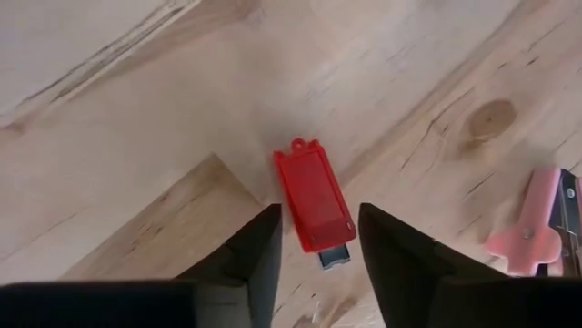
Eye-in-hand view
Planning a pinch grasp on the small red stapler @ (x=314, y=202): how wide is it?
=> 1.9 cm.
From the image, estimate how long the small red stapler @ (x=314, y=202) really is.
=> 4.8 cm.
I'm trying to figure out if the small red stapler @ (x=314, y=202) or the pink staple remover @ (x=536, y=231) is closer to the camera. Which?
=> The small red stapler.
